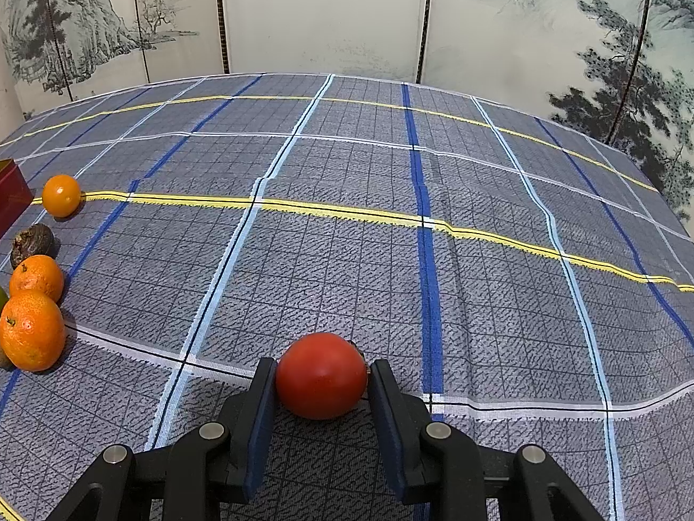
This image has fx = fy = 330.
What horizontal direction, left or right, takes the red tomato at (x=322, y=376) to the dark brown fruit at (x=41, y=244) in this picture? left
If the red tomato at (x=322, y=376) is the reference, is the dark brown fruit at (x=41, y=244) farther from the camera or closer? farther
To reach the red tomato at (x=322, y=376) in this image, which way should the dark brown fruit at (x=41, y=244) go vertically? down
Is the red tomato at (x=322, y=376) wider than 0.7 inches across? Answer yes or no. yes
